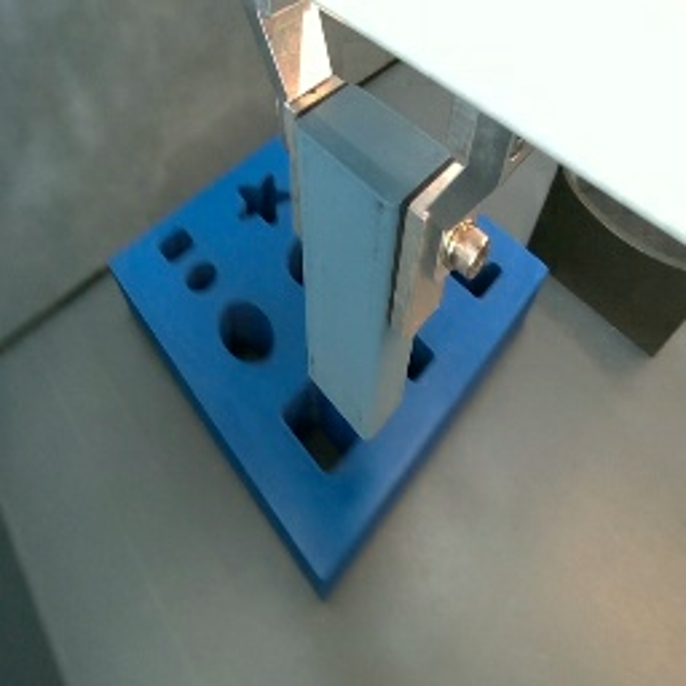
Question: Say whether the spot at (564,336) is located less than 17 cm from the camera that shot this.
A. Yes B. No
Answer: B

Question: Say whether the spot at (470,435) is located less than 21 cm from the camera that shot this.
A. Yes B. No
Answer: B

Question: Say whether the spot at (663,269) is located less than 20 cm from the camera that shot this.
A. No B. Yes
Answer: A

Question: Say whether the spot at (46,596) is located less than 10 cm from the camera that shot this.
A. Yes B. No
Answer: B

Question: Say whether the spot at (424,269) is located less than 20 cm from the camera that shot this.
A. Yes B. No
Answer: A

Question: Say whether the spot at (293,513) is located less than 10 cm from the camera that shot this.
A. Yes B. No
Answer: B

